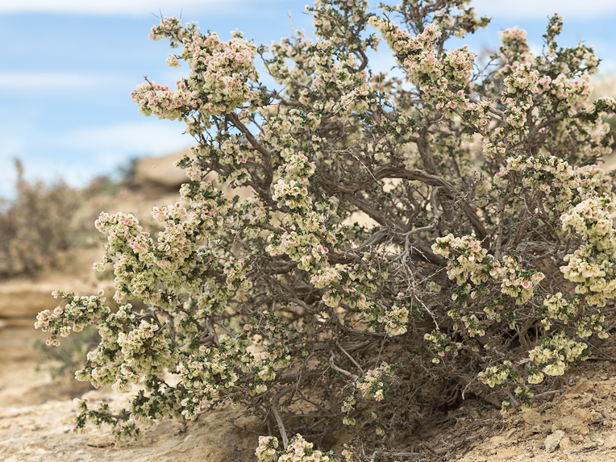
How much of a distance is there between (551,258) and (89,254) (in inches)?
400

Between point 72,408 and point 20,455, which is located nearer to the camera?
point 20,455

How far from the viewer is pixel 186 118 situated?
5224 millimetres

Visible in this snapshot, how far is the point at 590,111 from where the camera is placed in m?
5.38

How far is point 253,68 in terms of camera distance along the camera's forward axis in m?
5.38

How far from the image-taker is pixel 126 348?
4872 millimetres

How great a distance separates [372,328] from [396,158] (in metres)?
1.19

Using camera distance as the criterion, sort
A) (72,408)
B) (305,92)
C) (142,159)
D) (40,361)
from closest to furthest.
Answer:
(305,92)
(72,408)
(40,361)
(142,159)

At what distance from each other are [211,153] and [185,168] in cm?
19

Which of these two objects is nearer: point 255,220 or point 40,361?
point 255,220

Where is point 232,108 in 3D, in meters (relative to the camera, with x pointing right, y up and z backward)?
(-0.46, 0.74, -5.21)

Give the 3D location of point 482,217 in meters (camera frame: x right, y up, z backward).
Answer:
(1.31, 0.10, -6.47)

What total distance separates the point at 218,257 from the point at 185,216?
1.23ft

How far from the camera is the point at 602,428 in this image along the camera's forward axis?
192 inches

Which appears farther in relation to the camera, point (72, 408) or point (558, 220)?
point (72, 408)

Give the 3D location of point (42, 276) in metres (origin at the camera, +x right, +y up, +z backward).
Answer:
(-4.12, -0.70, -13.42)

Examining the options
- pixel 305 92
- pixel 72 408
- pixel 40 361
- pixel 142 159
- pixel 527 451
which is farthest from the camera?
pixel 142 159

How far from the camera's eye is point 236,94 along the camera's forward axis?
16.8ft

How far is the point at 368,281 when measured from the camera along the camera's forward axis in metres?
4.94

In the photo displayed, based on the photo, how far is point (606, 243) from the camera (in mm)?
4291

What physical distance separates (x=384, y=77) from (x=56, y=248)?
29.4 feet

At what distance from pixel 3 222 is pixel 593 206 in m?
11.5

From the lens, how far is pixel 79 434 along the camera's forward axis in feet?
21.3
